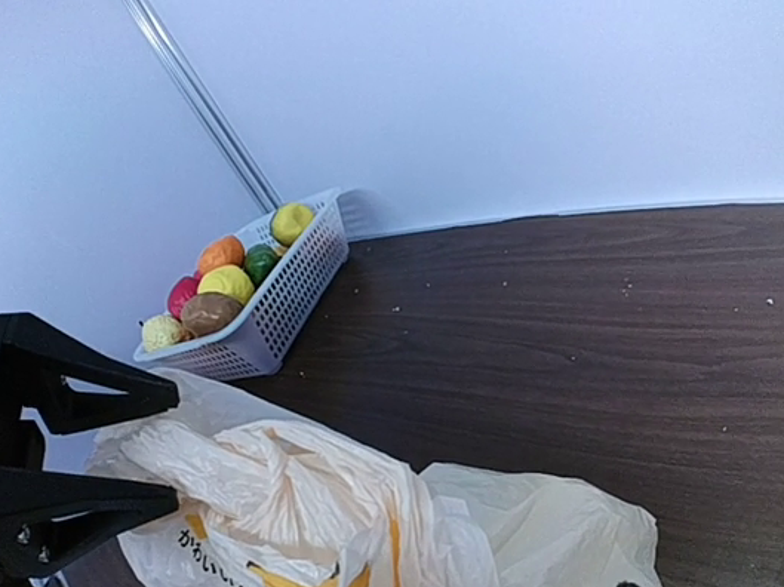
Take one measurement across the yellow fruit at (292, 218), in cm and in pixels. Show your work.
True span: about 7.1 cm
Edge pixels: (275, 239), (304, 205)
Span in the image = sqrt((304 - 275)^2 + (239 - 205)^2) = 45 px
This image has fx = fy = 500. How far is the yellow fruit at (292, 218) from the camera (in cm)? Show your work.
Distance = focal length * true span / span in the image = 500 * 7.1 / 45 = 78.9 cm
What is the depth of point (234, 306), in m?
0.56
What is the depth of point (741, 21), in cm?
34.2
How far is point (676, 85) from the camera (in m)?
0.43
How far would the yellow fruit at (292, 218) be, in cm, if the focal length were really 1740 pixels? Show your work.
Distance = focal length * true span / span in the image = 1740 * 7.1 / 45 = 274.5 cm
